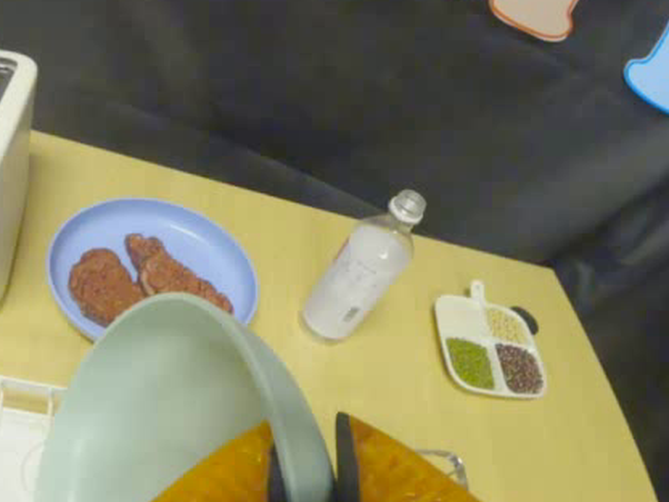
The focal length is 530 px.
estimated depth of the pale green round plate at (143, 422): 221 millimeters
excess range of the point at (533, 4) relative to the point at (134, 282): 132 millimeters
depth to the point at (344, 356): 536 millimeters
the light wooden worktop at (190, 192) range from camera: 625 millimeters
camera proximity the blue round plate at (209, 251) vs the point at (42, 306): The point at (42, 306)
